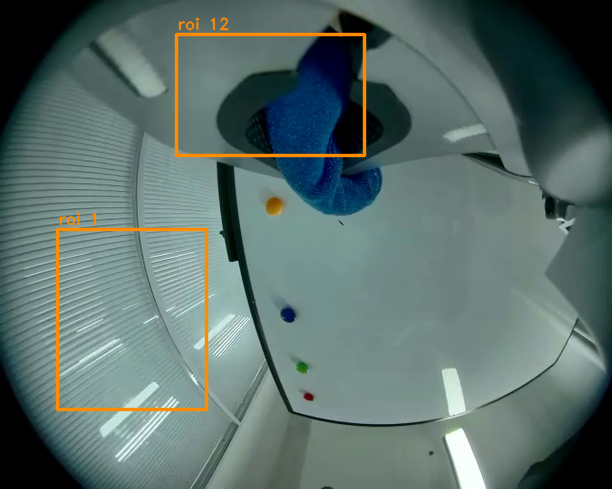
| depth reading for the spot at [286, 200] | 9.0 inches. |
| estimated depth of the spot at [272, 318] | 10.5 inches. |
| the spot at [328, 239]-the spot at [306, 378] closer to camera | The spot at [328, 239]. |
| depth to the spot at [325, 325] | 9.4 inches. |
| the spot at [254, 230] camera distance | 9.8 inches. |
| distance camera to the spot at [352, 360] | 9.1 inches. |
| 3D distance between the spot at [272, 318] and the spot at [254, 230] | 6.9 inches. |
